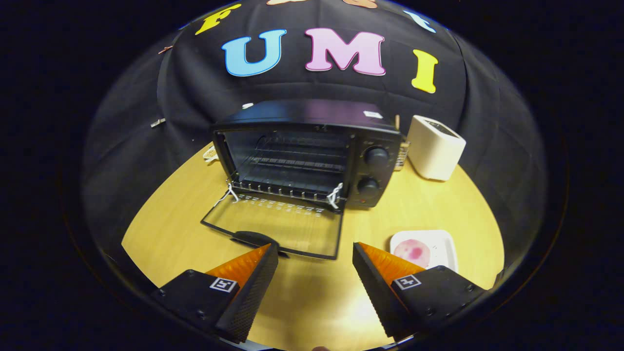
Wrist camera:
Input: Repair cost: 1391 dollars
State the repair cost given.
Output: 1391 dollars
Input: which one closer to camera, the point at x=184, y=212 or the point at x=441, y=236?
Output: point at x=441, y=236
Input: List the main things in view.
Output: toaster oven, table, plate, white container, letters, gripper
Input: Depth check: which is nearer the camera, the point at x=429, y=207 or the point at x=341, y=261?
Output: point at x=341, y=261
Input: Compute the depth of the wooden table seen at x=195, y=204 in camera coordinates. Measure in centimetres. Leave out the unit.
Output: 32.8
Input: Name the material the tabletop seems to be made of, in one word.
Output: wood
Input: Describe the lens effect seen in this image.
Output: fisheye distortion with dark corners
